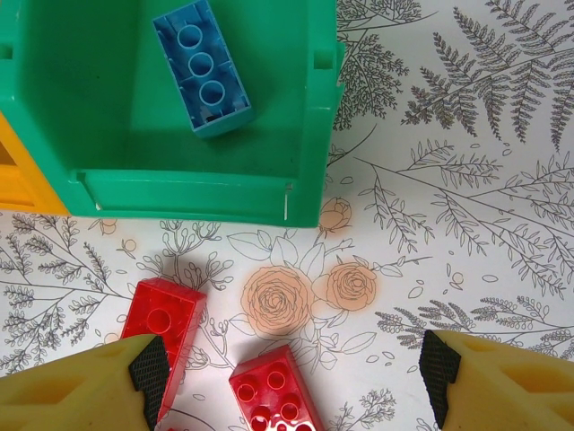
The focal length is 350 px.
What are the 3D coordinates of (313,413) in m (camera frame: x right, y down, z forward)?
(0.012, 0.100, 0.176)

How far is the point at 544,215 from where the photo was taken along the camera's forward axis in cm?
18.4

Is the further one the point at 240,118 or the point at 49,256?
the point at 49,256

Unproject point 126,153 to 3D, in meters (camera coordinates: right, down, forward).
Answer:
(-0.091, -0.034, 0.193)

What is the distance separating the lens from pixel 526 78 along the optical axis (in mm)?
189

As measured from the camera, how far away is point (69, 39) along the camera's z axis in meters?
0.146

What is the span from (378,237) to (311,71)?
0.337 feet

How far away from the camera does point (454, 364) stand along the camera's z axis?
0.256 feet

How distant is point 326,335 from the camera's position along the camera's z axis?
0.189 m

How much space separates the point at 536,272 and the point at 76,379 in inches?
8.15

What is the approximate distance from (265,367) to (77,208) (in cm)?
11.8

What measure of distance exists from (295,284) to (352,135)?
88 millimetres

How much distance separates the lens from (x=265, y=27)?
0.198m

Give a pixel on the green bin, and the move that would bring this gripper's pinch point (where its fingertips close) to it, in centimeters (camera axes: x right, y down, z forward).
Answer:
(188, 194), offset (-4.7, -4.5, 6.4)

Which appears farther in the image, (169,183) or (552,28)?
(552,28)

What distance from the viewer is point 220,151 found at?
0.642 ft

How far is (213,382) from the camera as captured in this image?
19.2 cm
